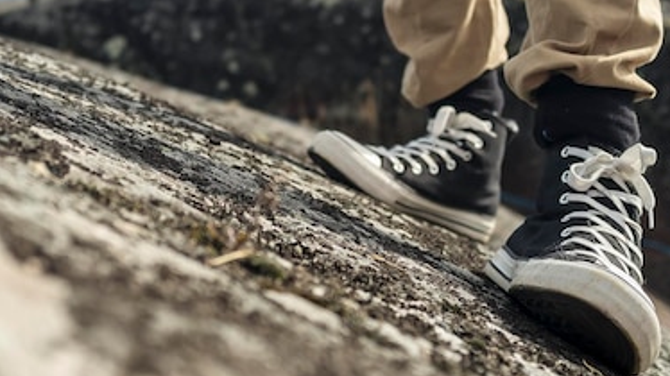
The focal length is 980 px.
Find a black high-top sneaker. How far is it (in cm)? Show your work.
Pixel: (588, 255)
Edges: (579, 147), (602, 360)
Span in the image = √((602 - 579)² + (360 - 147)²) = 214 px
Actual span ≈ 18.1 cm
Distance from the camera = focal length × actual span / span in the image = 980 × 18.1 / 214 = 82.9 cm
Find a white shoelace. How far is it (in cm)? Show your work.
Pixel: (609, 206)
Edges: (608, 153), (611, 265)
Span in the image = √((611 - 608)² + (265 - 153)²) = 112 px
Actual span ≈ 9.9 cm
Distance from the camera = focal length × actual span / span in the image = 980 × 9.9 / 112 = 86.6 cm
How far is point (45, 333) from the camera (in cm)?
47.0
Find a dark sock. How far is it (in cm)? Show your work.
Pixel: (584, 115)
Edges: (538, 108), (638, 124)
Span in the image = √((638 - 538)² + (124 - 108)²) = 101 px
Actual span ≈ 9.4 cm
Distance from the camera = focal length × actual span / span in the image = 980 × 9.4 / 101 = 91.2 cm
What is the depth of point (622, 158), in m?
0.859
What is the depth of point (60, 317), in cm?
48.0
